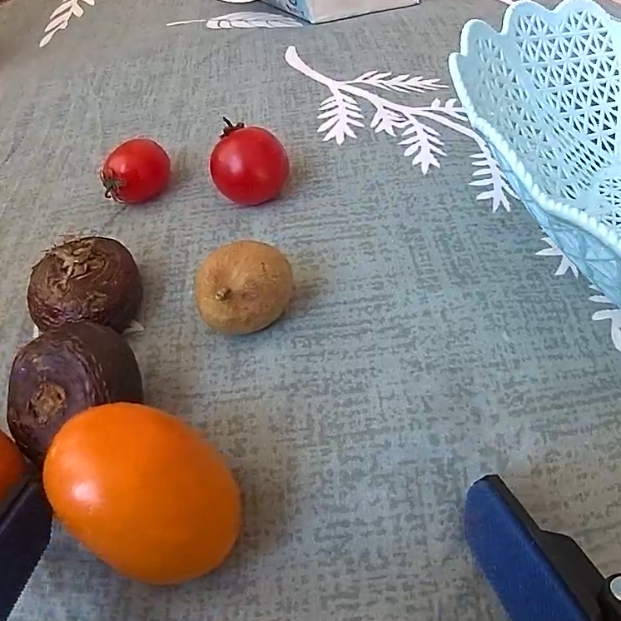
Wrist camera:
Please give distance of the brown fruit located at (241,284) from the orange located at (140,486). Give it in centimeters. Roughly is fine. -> about 6 cm
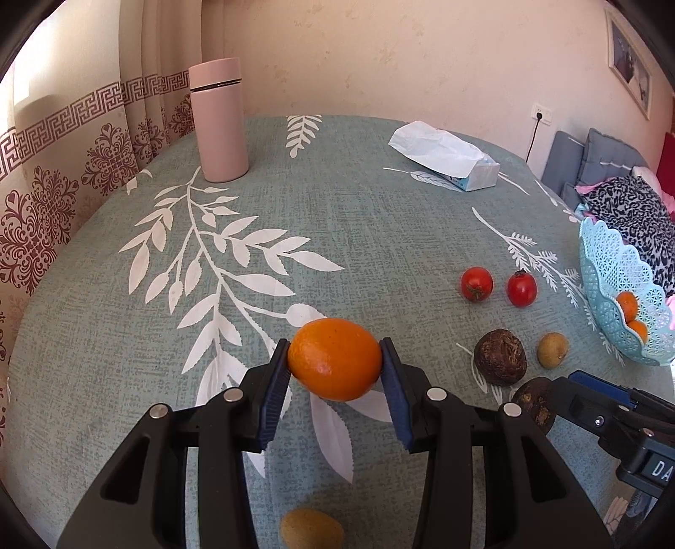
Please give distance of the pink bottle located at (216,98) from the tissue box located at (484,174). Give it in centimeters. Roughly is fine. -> about 36 cm
